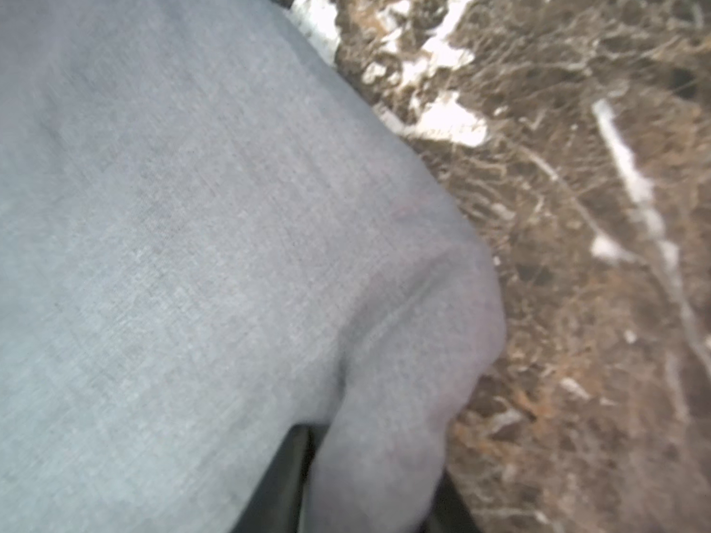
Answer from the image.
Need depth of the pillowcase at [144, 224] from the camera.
0.097 m
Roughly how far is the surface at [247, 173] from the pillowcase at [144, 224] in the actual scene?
0.034 m
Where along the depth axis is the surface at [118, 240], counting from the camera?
0.097 m
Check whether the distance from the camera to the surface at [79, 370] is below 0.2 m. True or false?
True
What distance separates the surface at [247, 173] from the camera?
0.100 m
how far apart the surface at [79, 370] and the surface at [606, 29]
0.189 m
